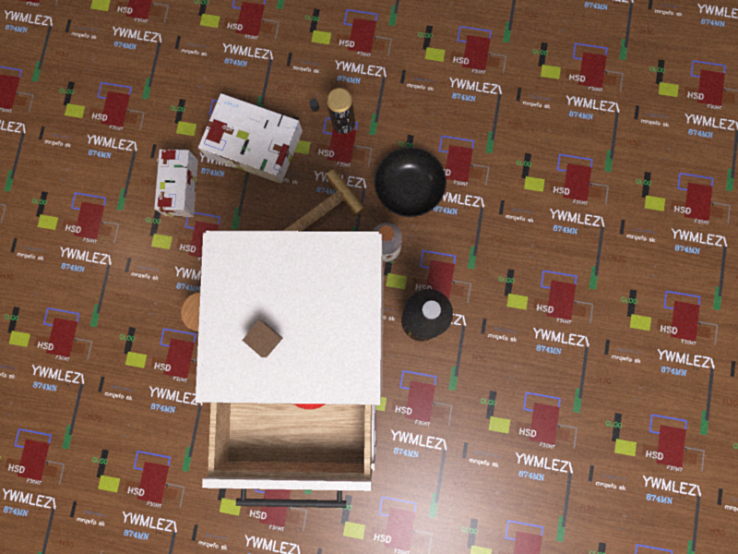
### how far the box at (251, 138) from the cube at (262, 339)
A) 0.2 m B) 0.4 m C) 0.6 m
C

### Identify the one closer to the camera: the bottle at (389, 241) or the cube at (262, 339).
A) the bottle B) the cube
B

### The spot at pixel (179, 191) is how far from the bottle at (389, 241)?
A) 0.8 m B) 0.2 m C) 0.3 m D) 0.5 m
D

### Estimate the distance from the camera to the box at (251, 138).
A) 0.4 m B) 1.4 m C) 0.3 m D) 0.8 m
B

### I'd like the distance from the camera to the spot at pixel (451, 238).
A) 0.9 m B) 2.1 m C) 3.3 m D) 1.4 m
D

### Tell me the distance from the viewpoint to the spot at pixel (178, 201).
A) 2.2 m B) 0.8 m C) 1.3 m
C

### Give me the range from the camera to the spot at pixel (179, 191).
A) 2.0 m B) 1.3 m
B

